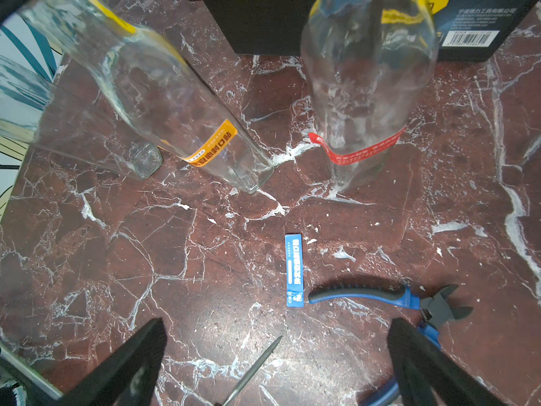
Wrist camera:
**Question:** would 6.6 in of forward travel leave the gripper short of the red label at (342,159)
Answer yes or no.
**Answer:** No

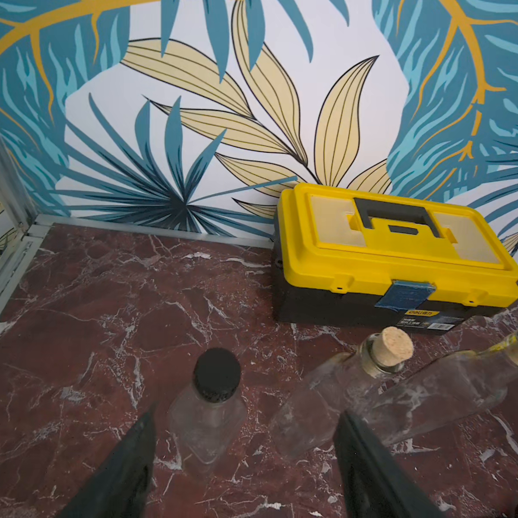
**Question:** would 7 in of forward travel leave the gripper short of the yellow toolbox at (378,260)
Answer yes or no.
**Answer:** Yes

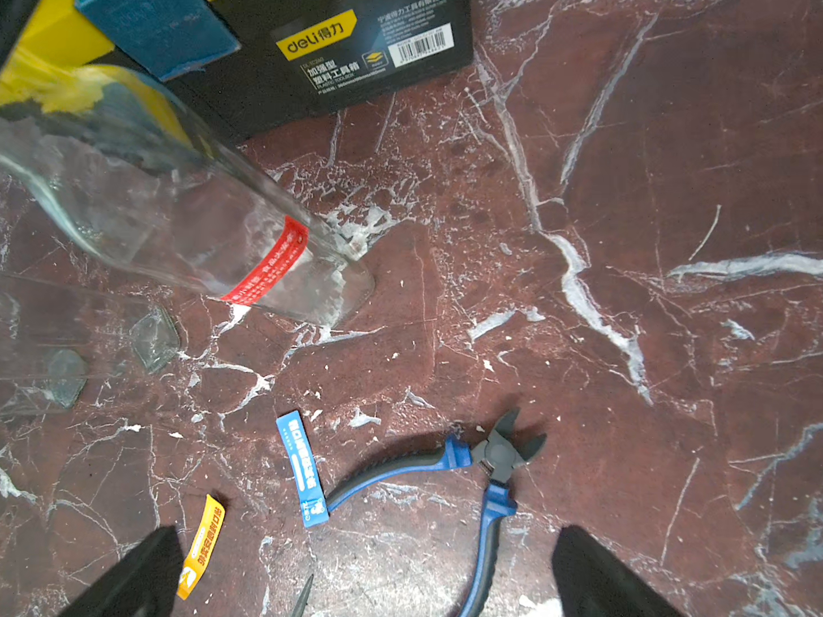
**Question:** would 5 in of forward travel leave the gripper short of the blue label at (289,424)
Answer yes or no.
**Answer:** Yes

